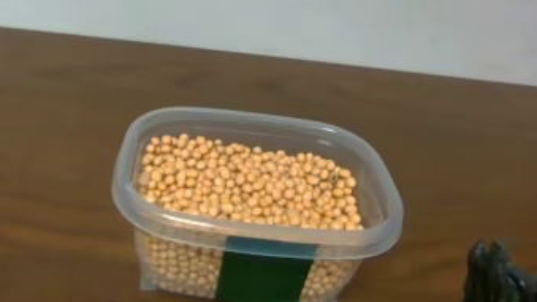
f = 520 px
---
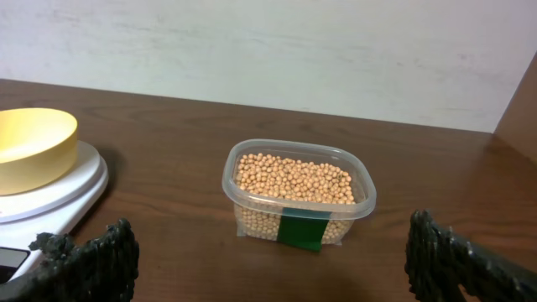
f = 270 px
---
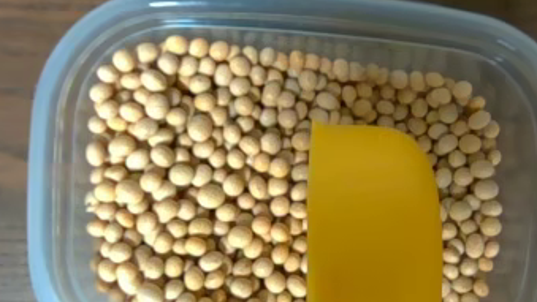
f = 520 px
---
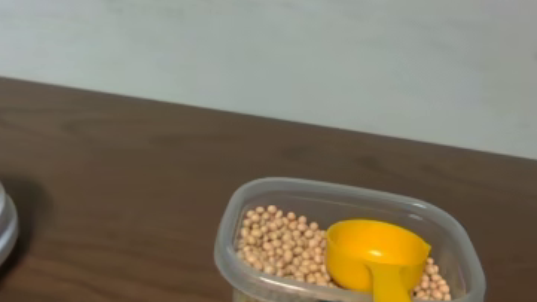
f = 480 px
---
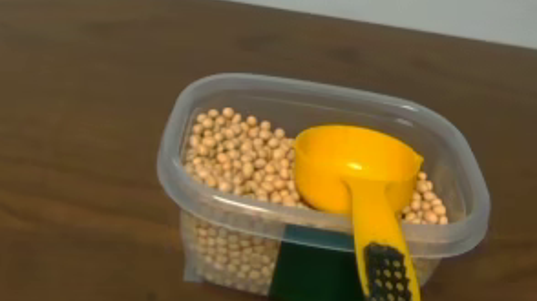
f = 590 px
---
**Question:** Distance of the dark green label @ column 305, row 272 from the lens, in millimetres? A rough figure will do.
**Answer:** roughly 286 millimetres

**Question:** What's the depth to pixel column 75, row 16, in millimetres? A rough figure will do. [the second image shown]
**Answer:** roughly 525 millimetres

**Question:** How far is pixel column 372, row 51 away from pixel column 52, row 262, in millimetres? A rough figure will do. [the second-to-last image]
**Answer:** roughly 419 millimetres

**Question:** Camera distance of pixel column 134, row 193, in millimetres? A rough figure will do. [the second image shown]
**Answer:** roughly 340 millimetres

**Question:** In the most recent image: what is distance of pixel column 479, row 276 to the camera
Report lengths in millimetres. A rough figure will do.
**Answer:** roughly 350 millimetres

